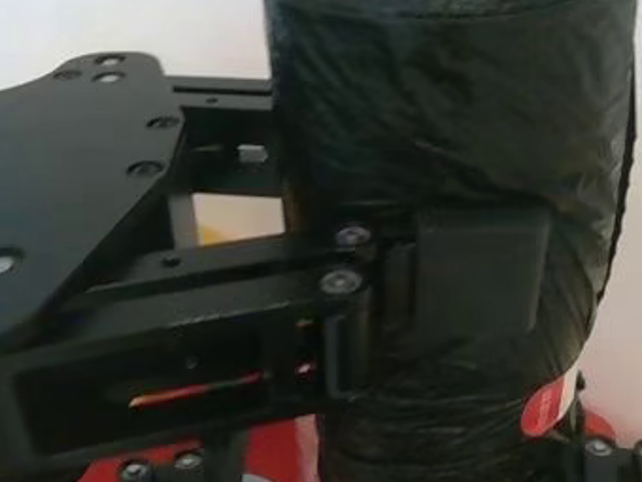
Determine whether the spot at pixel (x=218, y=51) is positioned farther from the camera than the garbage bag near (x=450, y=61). Yep.
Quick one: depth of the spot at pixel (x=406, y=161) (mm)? 93
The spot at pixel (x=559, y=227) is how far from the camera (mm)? 97
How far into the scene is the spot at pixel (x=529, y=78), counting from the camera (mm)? 85
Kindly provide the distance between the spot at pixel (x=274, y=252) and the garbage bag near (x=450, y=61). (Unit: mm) 41
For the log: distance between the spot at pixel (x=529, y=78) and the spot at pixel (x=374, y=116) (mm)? 19
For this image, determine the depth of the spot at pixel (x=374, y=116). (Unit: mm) 90
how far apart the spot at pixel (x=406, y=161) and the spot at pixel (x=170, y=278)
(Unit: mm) 39
